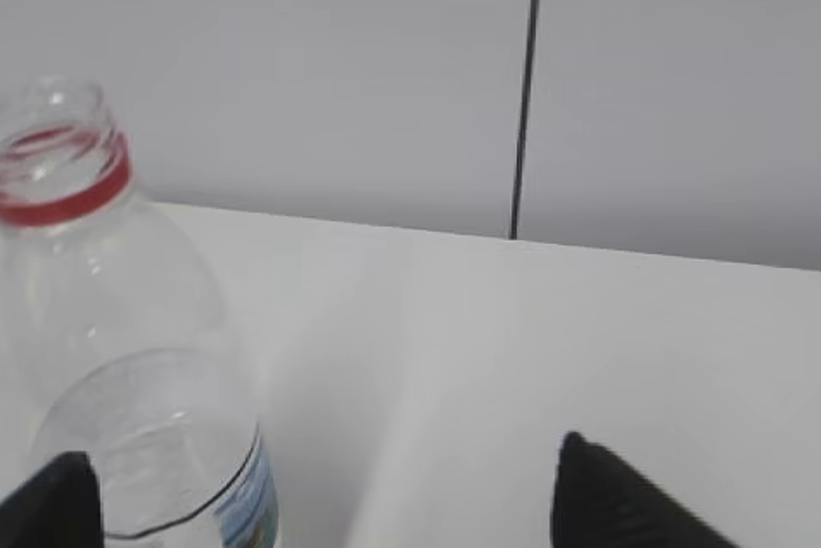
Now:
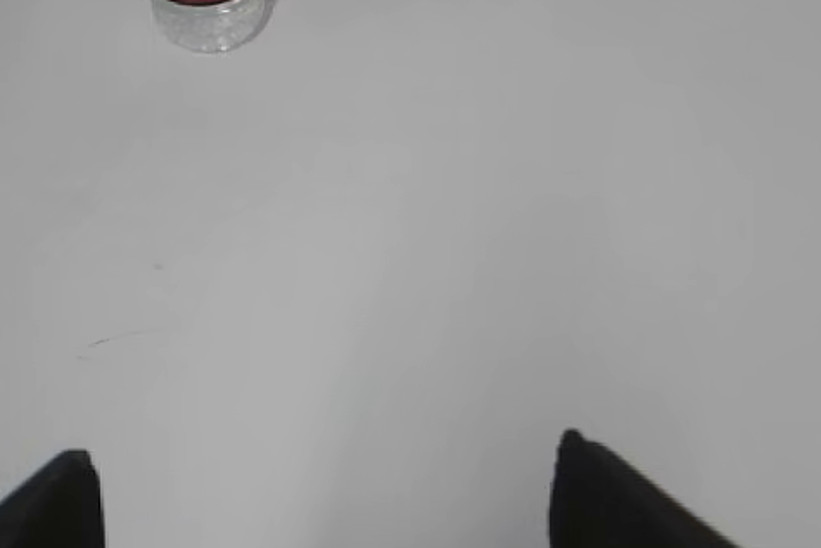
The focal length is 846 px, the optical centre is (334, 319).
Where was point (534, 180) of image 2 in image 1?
out of view
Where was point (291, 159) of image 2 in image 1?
out of view
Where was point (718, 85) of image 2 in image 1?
out of view
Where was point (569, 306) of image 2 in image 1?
out of view
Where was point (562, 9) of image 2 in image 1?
out of view
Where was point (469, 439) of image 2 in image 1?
out of view
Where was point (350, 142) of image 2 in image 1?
out of view
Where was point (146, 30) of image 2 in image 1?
out of view
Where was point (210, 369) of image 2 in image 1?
out of view
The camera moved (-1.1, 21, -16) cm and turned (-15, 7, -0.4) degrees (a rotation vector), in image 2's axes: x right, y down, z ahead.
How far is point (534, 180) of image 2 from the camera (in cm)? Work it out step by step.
In image 1: out of view, so can't triangulate
Depth by eye ≈ 43.2 cm
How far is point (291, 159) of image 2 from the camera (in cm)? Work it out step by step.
In image 1: out of view, so can't triangulate
Depth by eye ≈ 43.8 cm
